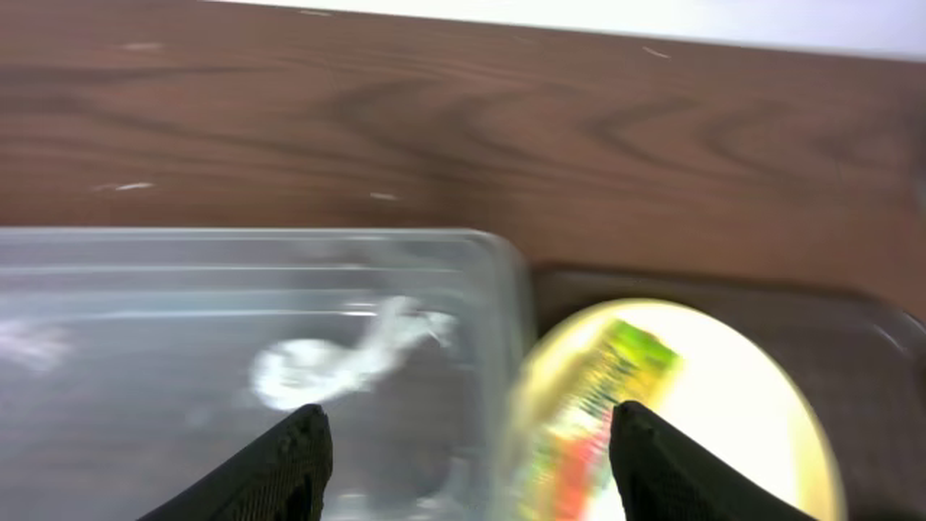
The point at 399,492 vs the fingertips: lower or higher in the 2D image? lower
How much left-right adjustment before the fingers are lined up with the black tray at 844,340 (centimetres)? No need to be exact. 26 centimetres to the right
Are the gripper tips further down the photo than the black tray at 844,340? yes
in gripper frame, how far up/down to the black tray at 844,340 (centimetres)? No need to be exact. 11 centimetres down
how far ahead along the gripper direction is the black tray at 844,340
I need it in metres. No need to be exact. approximately 0.19 metres
